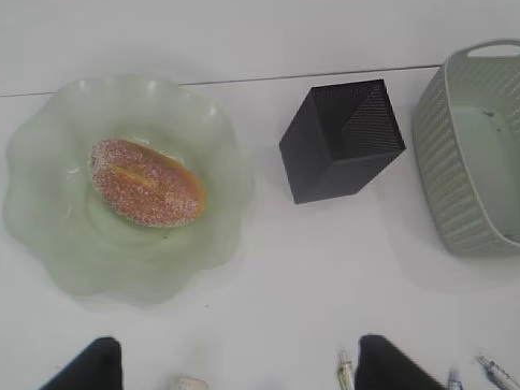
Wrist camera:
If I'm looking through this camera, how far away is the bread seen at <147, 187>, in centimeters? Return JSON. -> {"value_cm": 46.1}
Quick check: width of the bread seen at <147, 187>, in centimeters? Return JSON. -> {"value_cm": 6.5}
